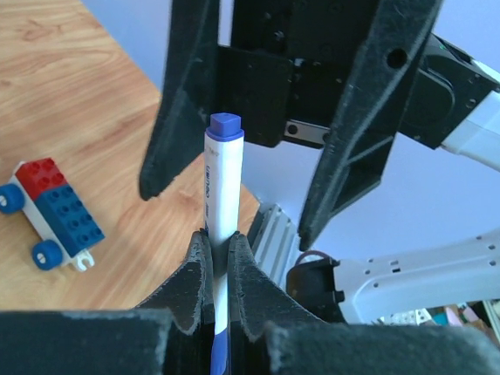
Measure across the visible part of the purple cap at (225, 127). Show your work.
True size ≈ 1.0 cm
Endpoints: (208, 127), (240, 127)
Size in pixels = 240 - 208 = 32 px
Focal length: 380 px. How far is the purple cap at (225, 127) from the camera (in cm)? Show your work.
Depth = focal length * true size / size in pixels = 380 * 1.0 / 32 = 11.9 cm
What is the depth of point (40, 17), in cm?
53.3
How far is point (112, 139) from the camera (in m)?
0.512
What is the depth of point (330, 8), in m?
0.167
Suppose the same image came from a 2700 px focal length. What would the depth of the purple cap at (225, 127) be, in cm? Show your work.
Depth = focal length * true size / size in pixels = 2700 * 1.0 / 32 = 84.4 cm
